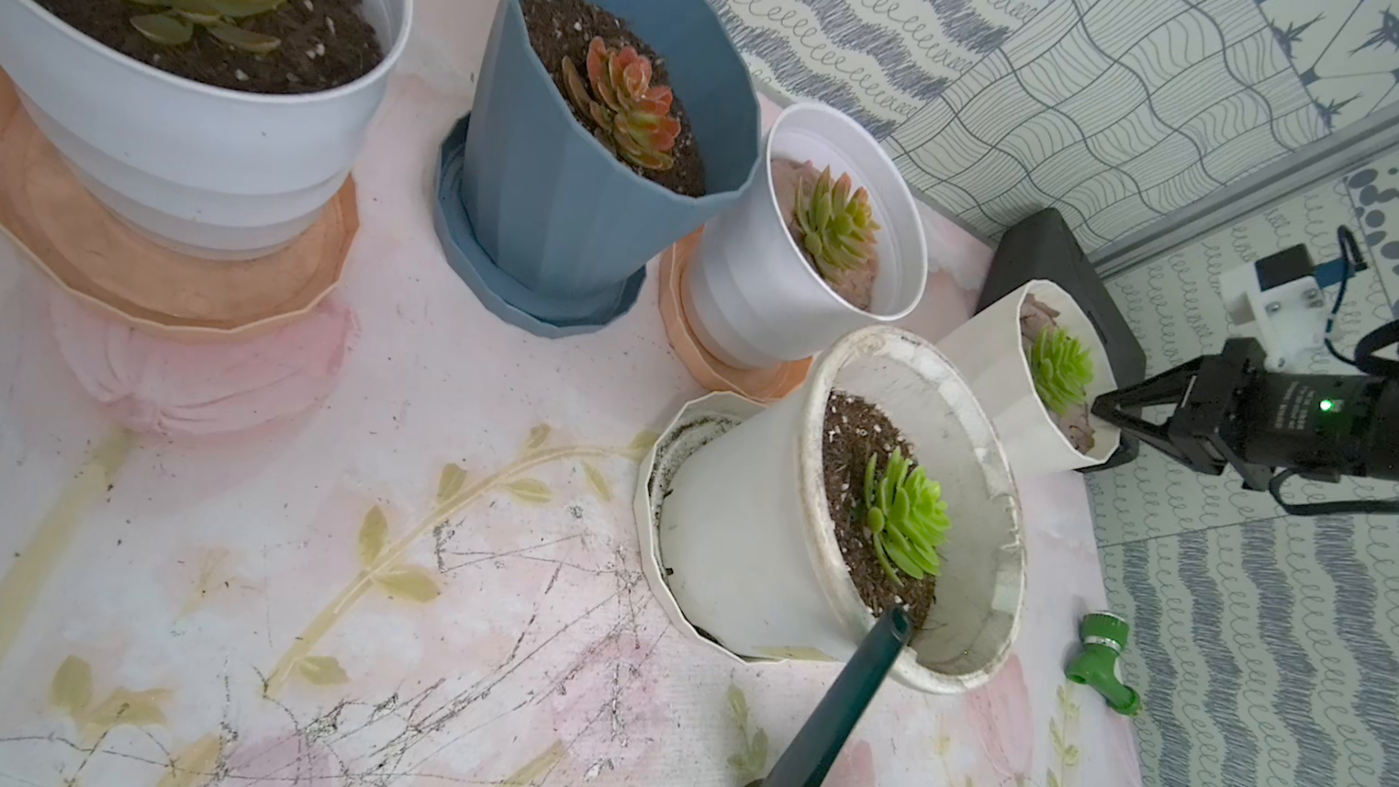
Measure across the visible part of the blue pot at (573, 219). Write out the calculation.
True span ≈ 14.2 cm
Opposite edges: (474, 100), (759, 157)
Span in the image = √((759 - 474)² + (157 - 100)²) = 291 px
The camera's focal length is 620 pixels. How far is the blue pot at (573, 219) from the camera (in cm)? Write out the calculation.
Depth = focal length · true span / span in the image = 620 · 14.2 / 291 = 30.3 cm
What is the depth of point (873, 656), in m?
0.237
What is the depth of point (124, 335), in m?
0.257
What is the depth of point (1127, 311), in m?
0.796
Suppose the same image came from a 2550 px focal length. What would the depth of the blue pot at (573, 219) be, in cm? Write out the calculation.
Depth = focal length · true span / span in the image = 2550 · 14.2 / 291 = 124.4 cm
